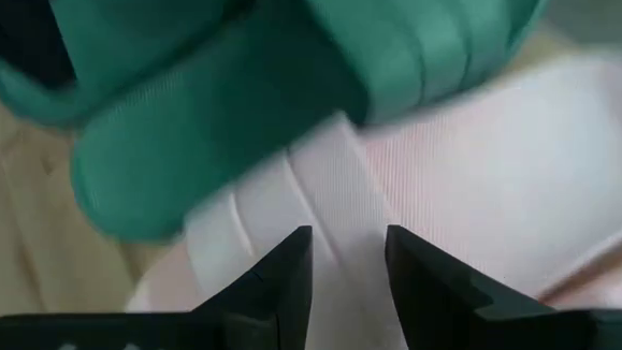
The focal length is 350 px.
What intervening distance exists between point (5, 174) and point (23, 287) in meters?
0.14

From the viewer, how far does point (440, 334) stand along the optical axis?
0.226 feet

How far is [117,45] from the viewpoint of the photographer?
0.20 meters

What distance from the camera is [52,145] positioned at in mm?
415

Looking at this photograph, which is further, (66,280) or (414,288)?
(66,280)

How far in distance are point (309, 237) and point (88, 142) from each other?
5.69 inches

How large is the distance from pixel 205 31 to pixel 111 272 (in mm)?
276

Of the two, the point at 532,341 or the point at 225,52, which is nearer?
the point at 532,341

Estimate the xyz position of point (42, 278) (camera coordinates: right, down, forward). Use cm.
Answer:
(-28.1, 10.9, 36.6)

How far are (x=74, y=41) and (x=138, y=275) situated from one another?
0.23 m

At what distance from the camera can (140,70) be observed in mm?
200

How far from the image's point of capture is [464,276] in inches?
2.78

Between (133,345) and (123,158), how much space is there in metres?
0.16

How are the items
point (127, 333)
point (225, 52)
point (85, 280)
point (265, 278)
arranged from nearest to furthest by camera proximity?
1. point (127, 333)
2. point (265, 278)
3. point (225, 52)
4. point (85, 280)

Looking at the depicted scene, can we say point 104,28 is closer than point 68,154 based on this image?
Yes

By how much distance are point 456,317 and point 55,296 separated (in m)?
0.42

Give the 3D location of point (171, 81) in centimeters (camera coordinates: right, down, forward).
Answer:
(-7.7, -5.2, 19.5)

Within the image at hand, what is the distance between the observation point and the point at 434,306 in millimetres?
71

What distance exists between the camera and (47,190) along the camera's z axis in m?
0.40

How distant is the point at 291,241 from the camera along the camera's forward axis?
91 millimetres

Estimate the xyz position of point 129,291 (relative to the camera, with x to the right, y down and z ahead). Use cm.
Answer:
(-18.0, 11.6, 34.5)

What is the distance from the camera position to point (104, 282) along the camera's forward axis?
0.35 metres

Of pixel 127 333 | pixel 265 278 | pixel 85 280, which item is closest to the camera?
pixel 127 333
